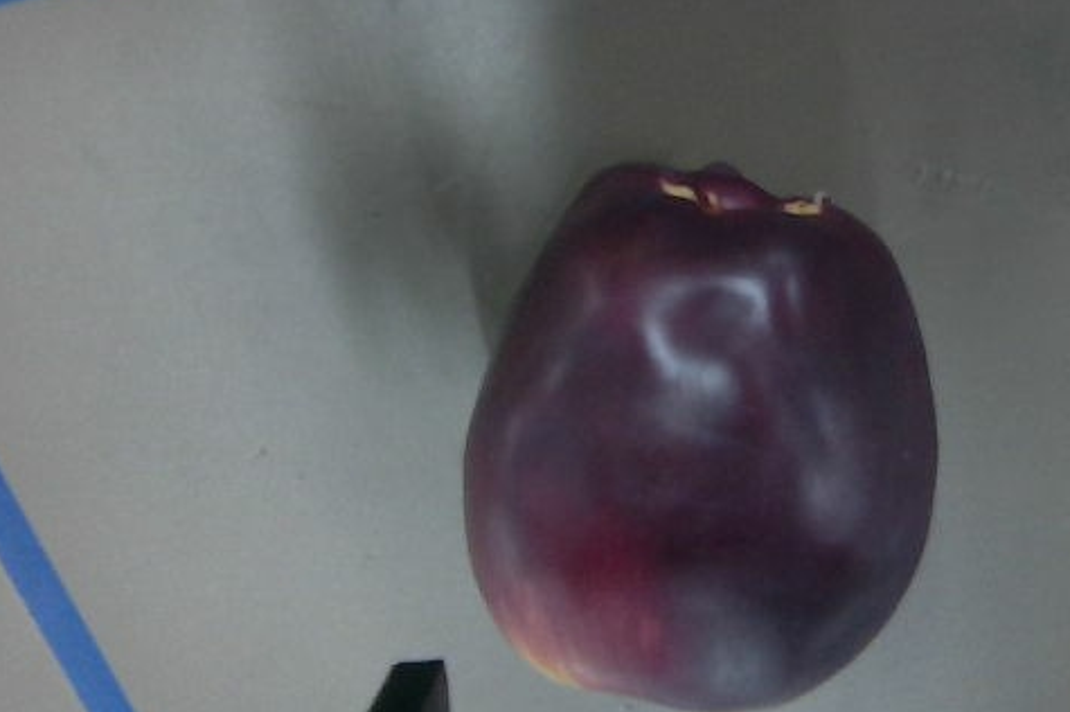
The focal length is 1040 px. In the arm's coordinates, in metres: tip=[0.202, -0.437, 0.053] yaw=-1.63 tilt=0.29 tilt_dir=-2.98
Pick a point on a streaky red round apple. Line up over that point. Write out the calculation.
Streaky red round apple: at (701, 456)
Going straight down, the gripper lands at: (752, 636)
Gap right in the picture ≈ -0.008 m
Gap up in the picture ≈ 0.031 m
Picture right, in the arm's axes = (cos(yaw), sin(yaw)) = (cos(-1.63), sin(-1.63)) = (-0.059, -0.998)
Picture up, in the arm's axes = (-sin(yaw), cos(yaw)) = (0.998, -0.059)
Move = gap right × picture right + gap up × picture up = -0.008 × (-0.059, -0.998) + 0.031 × (0.998, -0.059) = (0.031, 0.006) m
Target = tip + move = (0.202, -0.437) + (0.031, 0.006) = (0.233, -0.431) m
Distance to move = √(0.031² + 0.006²) = 0.032 m
Lined up to begin with (within 0.02 m)? 0.032 ≥ 0.02, so no
